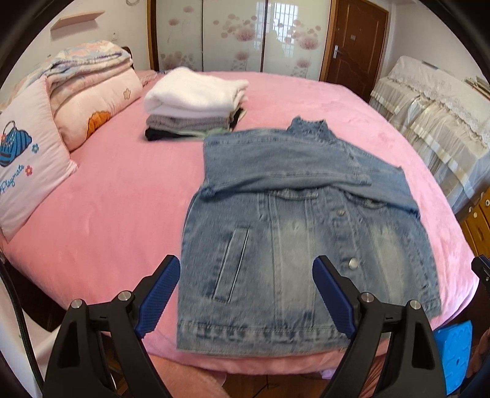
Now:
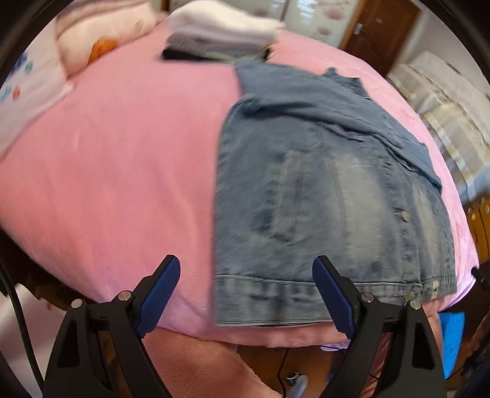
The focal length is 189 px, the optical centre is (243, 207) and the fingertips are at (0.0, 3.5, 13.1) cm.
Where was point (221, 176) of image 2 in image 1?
[182, 259]
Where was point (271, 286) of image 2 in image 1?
[212, 329]
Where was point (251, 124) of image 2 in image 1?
[209, 208]
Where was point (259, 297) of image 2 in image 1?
[203, 336]
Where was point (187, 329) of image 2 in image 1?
[169, 354]
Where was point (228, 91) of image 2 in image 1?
[194, 175]
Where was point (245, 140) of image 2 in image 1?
[200, 228]
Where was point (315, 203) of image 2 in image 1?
[250, 272]
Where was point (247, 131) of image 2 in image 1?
[205, 216]
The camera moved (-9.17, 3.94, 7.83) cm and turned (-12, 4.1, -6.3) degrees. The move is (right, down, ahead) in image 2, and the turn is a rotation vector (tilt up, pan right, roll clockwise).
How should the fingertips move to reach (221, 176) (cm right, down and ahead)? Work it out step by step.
Same point in image 1: (182, 259)
Lens distortion: too large to triangulate
Depth ≈ 18.5 cm
Right of the camera = (x - centre x) * depth / focal length = (221 - 243) * 18.5 / 189 = -2.2 cm
Down from the camera = (y - centre y) * depth / focal length = (176 - 207) * 18.5 / 189 = -3.0 cm
From the fingertips = (right, down, depth) - fingertips = (-2.2, -3.0, 18.5) - (0.0, 3.5, 13.1) = (-2.2, -6.5, 5.4) cm
Is that point where the fingertips would close? no
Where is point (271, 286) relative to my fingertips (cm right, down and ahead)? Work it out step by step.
Same point in image 1: (212, 329)
Lens distortion: too large to triangulate
Depth ≈ 14.9 cm
Right of the camera ≈ 2.4 cm
Down from the camera ≈ 6.7 cm
From the fingertips = (right, down, depth) - fingertips = (2.4, 6.7, 14.9) - (0.0, 3.5, 13.1) = (2.4, 3.2, 1.8) cm
Is that point where the fingertips would close? no
